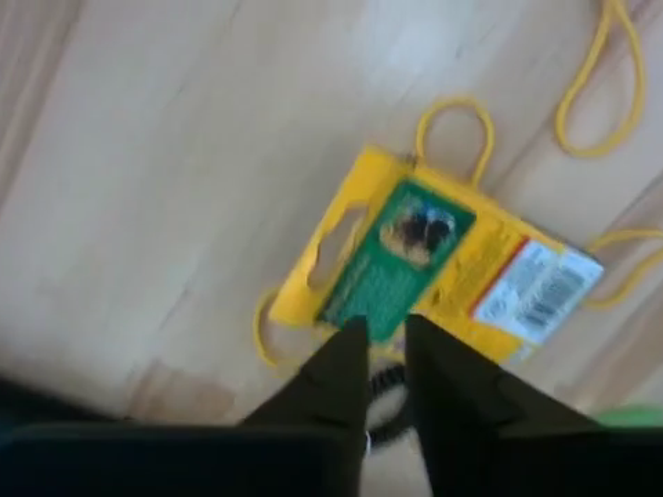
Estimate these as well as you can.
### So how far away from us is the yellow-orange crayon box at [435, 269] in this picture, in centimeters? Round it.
15 centimetres

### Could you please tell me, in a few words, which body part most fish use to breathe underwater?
Their gills

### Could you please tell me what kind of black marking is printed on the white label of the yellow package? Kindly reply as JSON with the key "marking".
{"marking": "barcode"}

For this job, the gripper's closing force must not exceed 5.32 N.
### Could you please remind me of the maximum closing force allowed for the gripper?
5.32 N

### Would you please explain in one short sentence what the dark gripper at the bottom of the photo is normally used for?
It is used for grasping and holding objects.

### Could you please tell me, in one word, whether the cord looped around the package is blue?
No

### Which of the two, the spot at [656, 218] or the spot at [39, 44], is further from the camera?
the spot at [656, 218]

